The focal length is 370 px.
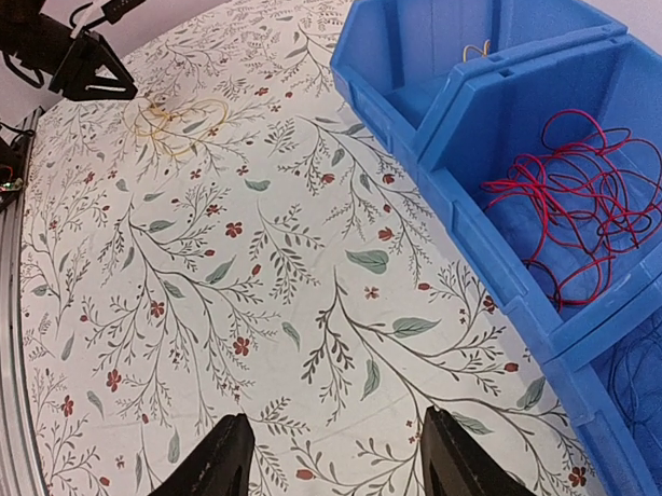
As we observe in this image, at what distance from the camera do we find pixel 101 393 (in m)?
0.253

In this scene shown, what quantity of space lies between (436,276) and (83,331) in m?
0.316

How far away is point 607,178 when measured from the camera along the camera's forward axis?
0.264 metres

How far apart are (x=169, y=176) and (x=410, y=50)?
28.2cm

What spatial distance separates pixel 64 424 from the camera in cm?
24.2

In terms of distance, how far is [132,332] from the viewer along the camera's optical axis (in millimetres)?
277

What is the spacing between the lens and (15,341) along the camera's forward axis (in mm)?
295

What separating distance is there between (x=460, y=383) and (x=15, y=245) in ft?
1.780

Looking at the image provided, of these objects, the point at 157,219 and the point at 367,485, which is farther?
the point at 157,219

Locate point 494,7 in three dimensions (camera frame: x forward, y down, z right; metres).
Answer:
(0.312, -0.260, 0.178)

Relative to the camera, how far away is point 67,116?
0.516 metres

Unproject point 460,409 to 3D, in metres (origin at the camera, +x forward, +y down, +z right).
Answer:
(0.210, 0.103, 0.083)

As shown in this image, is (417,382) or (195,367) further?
(195,367)

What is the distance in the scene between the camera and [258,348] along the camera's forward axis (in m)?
0.254

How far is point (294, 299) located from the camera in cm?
26.9

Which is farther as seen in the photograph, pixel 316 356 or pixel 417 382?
pixel 316 356

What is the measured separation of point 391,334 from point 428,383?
42 millimetres

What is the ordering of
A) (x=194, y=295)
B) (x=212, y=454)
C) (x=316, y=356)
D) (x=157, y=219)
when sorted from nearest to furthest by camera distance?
(x=212, y=454) < (x=316, y=356) < (x=194, y=295) < (x=157, y=219)

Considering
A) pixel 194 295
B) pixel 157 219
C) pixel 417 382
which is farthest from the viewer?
pixel 157 219

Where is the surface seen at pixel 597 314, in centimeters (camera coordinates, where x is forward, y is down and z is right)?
(14.3, 3.2, 12.9)

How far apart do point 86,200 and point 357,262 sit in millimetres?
342

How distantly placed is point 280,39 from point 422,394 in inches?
19.33

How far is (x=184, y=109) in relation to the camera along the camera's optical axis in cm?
42.7
